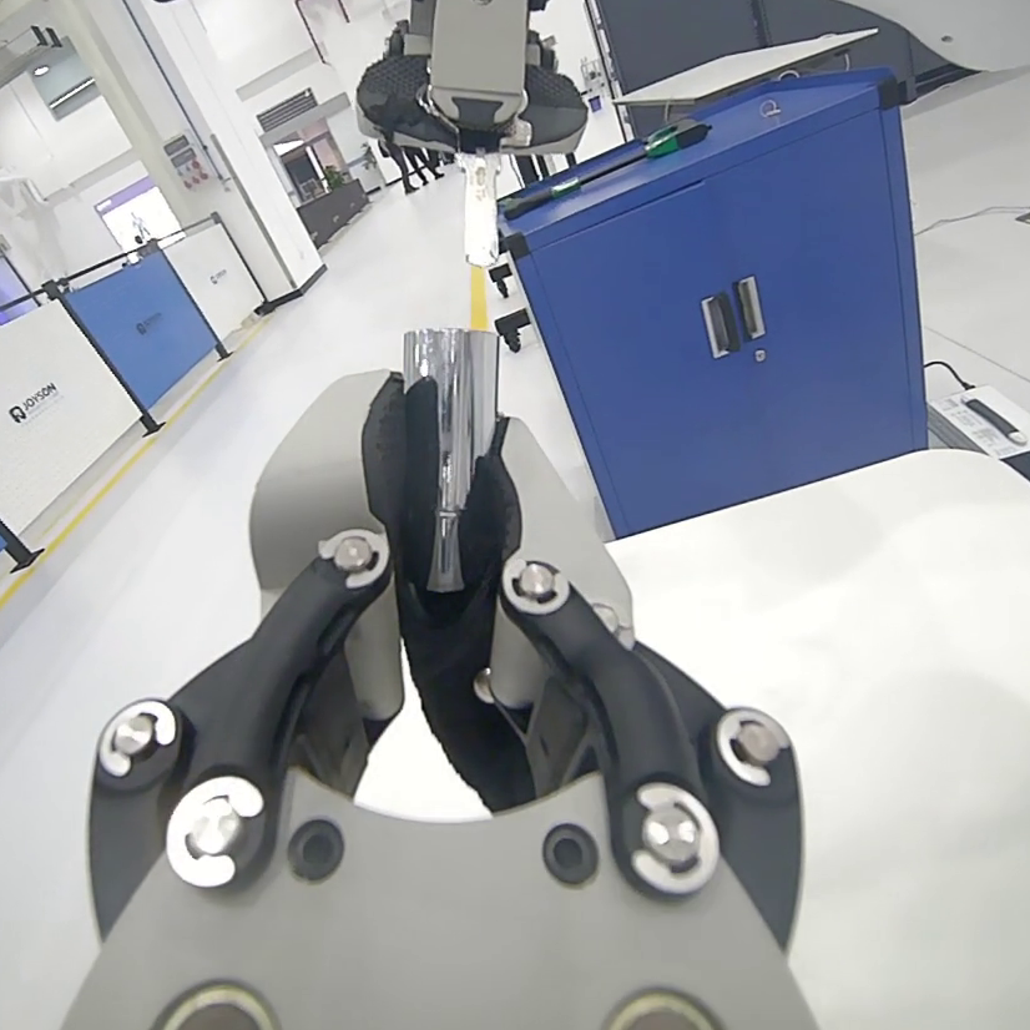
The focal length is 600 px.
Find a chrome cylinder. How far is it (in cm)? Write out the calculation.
Location: (457, 359)
Opposite edges: (450, 329), (450, 591)
Size in the image = 591 - 329 = 262 px
Real size ≈ 4.7 cm
Depth = focal length * real size / size in the image = 600 * 4.7 / 262 = 10.8 cm
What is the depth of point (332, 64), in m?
6.557
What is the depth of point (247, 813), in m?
0.061
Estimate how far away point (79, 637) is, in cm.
214.0
